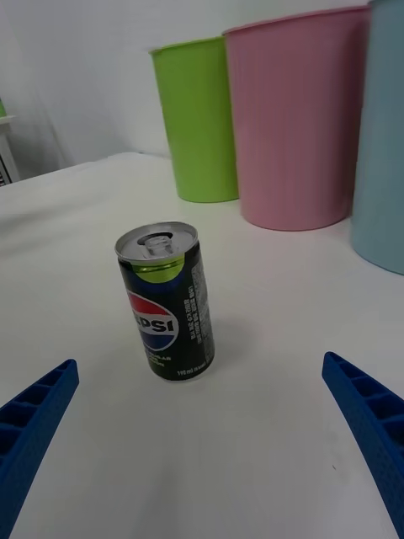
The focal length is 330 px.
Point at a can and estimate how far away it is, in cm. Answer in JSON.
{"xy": [164, 281], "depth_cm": 19.4}
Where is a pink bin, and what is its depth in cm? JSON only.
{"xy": [296, 104], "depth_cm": 33.9}
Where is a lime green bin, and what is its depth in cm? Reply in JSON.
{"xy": [194, 93], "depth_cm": 44.8}
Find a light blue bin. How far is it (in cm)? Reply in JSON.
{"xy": [378, 221], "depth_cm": 31.0}
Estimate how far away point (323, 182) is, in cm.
38.5
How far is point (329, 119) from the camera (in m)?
0.35
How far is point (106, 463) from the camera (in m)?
0.20
